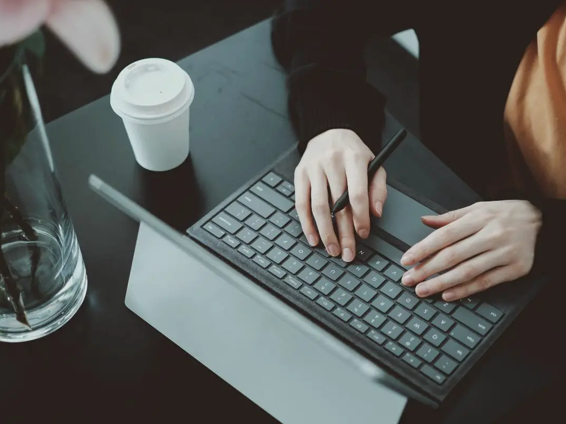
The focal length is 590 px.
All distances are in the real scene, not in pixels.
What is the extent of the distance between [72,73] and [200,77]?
1040mm

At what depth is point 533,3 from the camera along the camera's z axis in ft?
2.63

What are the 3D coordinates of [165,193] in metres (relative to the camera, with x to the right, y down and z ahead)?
(-0.15, -0.02, 0.73)

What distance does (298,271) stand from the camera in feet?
2.10

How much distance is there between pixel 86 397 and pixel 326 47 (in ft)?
1.90

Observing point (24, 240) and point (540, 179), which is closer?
point (24, 240)

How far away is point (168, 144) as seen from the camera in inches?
28.4

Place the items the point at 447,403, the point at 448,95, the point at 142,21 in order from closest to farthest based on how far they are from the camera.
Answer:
1. the point at 447,403
2. the point at 448,95
3. the point at 142,21

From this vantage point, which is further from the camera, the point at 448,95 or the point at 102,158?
the point at 448,95

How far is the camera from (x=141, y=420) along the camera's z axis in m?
0.56

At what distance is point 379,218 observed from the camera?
701 millimetres

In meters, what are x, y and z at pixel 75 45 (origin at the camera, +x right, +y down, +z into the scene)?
(-0.12, -0.09, 0.32)

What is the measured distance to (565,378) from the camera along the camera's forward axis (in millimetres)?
623

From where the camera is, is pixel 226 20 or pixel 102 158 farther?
pixel 226 20

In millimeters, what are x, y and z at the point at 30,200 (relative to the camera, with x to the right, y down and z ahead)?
(-236, -11, 544)

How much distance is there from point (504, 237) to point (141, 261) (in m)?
0.41

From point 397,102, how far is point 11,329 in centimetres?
63

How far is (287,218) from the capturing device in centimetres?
70

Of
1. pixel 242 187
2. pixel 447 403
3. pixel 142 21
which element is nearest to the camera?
pixel 447 403

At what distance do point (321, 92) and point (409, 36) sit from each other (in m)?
0.75

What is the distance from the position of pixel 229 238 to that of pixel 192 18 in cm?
147

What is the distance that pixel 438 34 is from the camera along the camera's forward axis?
91 cm

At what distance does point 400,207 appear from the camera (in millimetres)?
713
